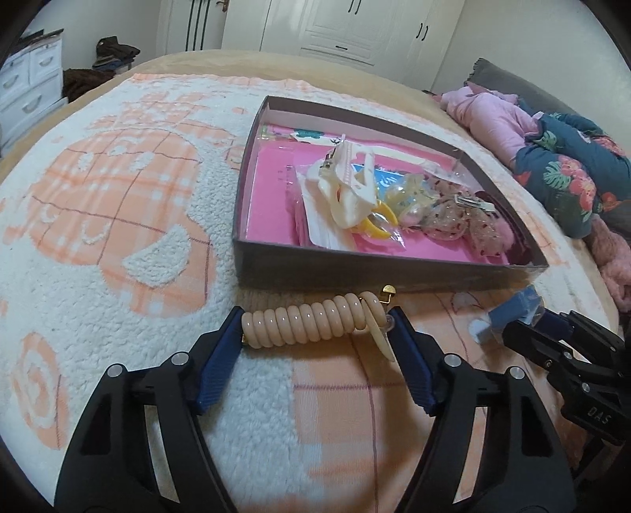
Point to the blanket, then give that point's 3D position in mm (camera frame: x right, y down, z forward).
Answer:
(117,221), at (-134, -20, 124)

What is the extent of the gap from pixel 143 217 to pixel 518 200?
1.983 feet

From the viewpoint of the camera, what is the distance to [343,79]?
2.315 feet

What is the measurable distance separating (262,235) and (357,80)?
0.95m

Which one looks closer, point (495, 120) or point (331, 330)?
point (331, 330)

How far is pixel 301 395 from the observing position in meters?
0.09

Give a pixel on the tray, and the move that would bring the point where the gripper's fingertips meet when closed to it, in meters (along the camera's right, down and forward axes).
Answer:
[355,272], offset (0.020, -0.024, -0.012)

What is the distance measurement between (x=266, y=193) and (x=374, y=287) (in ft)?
0.34

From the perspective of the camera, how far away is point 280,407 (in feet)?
0.28

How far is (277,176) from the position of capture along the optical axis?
0.20 m

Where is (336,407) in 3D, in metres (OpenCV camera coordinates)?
(0.010, 0.069, 0.092)

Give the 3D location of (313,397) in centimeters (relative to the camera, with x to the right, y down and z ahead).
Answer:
(-0.1, 6.4, 9.3)

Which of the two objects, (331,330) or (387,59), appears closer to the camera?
(331,330)

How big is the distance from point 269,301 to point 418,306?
0.09 m

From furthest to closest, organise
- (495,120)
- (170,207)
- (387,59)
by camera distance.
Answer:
(387,59), (495,120), (170,207)

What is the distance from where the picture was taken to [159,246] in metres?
0.12

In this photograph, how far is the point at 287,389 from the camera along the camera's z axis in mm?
93

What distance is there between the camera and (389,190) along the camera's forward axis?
186 millimetres

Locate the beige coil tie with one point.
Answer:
(312,319)

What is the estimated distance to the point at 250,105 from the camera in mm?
298
